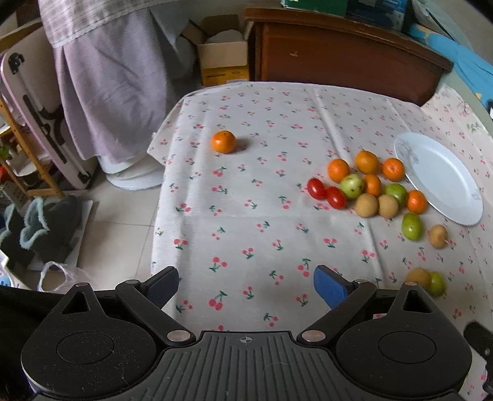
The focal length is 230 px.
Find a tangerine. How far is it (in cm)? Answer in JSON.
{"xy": [223, 141], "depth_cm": 29.1}
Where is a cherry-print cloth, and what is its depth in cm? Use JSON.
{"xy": [243, 233], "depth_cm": 23.6}
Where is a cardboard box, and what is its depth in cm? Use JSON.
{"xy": [223, 61], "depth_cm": 49.9}
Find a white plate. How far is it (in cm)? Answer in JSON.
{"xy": [435, 171], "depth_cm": 29.3}
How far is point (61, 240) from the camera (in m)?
0.516
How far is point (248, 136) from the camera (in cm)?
32.7
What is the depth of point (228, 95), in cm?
39.8
